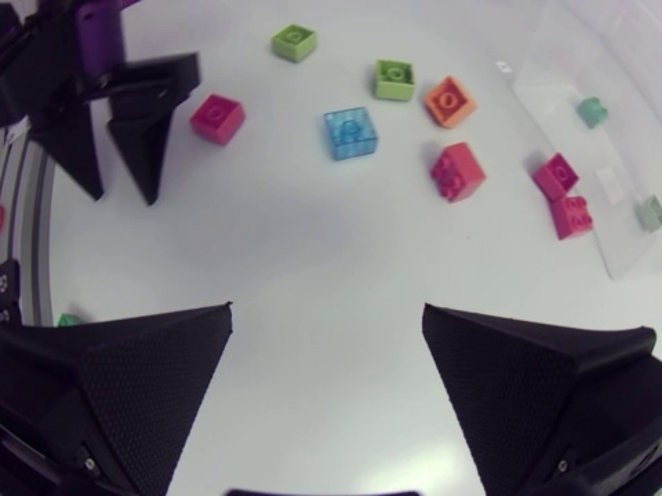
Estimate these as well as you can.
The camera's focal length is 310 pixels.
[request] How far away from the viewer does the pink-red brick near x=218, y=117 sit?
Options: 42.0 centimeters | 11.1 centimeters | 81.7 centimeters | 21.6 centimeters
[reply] 21.6 centimeters
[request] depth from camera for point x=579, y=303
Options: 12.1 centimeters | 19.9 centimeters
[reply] 19.9 centimeters
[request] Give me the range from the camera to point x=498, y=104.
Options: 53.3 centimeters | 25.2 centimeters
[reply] 25.2 centimeters
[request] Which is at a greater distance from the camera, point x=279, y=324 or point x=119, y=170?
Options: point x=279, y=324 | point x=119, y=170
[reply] point x=119, y=170
